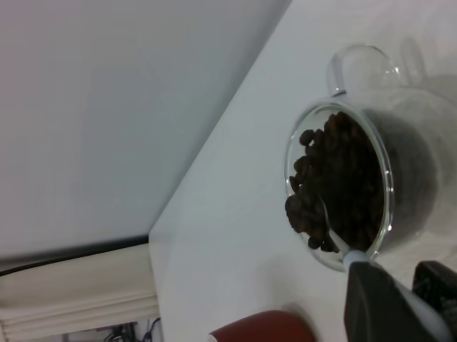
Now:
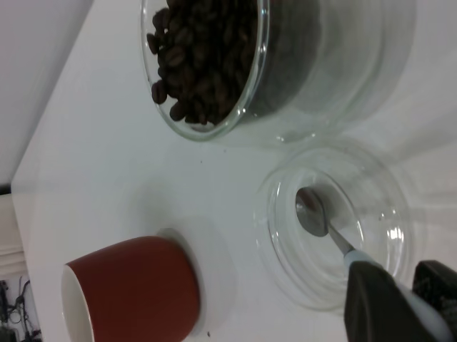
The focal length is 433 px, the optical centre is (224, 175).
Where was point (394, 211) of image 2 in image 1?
out of view
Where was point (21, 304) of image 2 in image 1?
[149, 340]
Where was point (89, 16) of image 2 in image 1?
[226, 111]
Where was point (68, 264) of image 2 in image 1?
[211, 334]
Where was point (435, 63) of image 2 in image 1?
out of view
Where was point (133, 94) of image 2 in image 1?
[263, 182]
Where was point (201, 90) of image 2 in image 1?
[332, 225]
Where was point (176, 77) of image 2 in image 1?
[312, 211]
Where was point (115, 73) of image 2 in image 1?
[247, 161]
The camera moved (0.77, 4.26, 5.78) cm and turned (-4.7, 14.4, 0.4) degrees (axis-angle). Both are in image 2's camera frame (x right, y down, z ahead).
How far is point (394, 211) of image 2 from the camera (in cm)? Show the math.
Same point in image 1: out of view, so can't triangulate
Depth ~ 18.8 cm
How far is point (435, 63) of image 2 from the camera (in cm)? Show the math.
Same point in image 1: out of view, so can't triangulate
Depth ~ 16.9 cm
